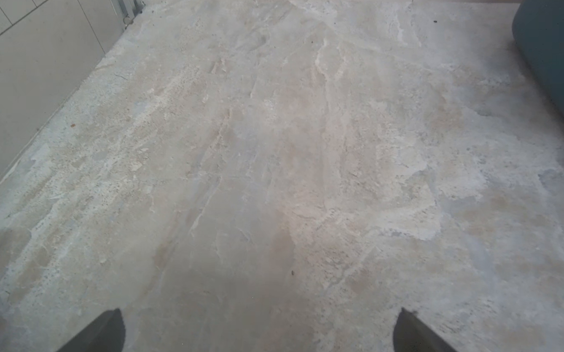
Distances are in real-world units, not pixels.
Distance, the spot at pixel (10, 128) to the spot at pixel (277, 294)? 11.0 in
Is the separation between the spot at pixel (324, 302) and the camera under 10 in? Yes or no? yes
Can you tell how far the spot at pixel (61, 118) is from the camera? 9.0 in
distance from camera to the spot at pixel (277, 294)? 6.0 in
